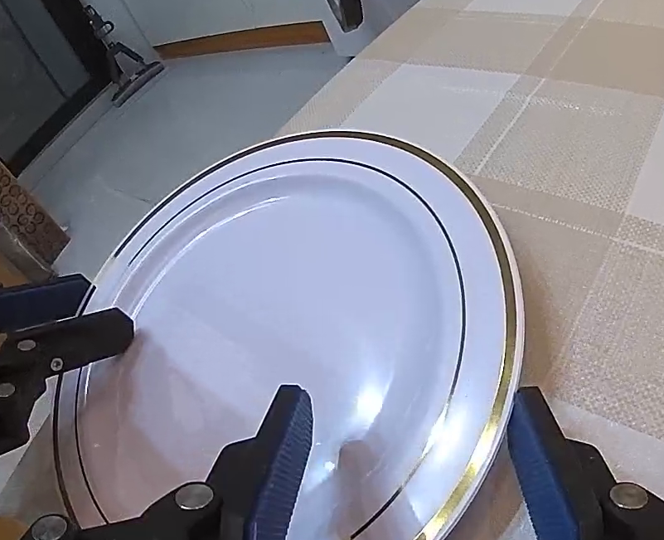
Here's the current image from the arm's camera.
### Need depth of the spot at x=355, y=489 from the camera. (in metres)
About 0.127 m from the camera.

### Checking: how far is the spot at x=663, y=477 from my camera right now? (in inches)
Looks like 4.0 in.

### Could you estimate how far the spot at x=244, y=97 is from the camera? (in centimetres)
The camera is 141.6 cm from the spot at x=244, y=97.

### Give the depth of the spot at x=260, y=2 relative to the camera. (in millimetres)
I'd estimate 1424 mm.

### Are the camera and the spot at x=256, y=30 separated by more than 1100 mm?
Yes.

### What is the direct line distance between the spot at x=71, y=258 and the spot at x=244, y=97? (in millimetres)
I get 670 mm.

